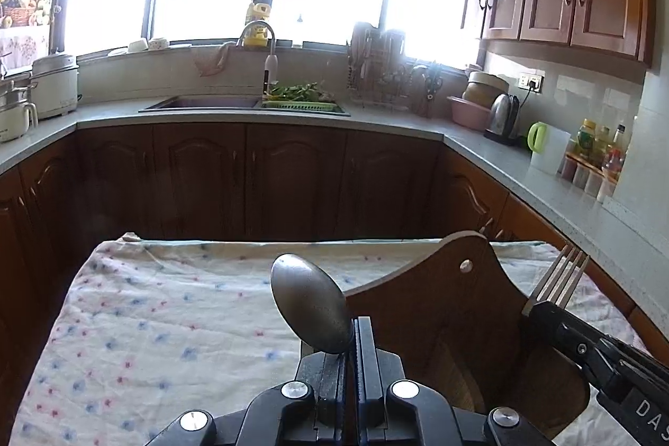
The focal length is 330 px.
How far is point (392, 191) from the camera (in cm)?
123.2
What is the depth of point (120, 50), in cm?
120.9
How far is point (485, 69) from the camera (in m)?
1.657
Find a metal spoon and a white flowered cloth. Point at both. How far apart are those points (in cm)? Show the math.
Metal spoon: pixel (310, 301), depth: about 9.8 cm
White flowered cloth: pixel (163, 329), depth: about 28.1 cm
Gap across the image: about 18.3 cm
Depth gap = 28.1 - 9.8 = 18.3 cm
Distance = sqrt(gap across the image^2 + depth gap^2) = sqrt(18.3^2 + 18.3^2) = 25.9 cm
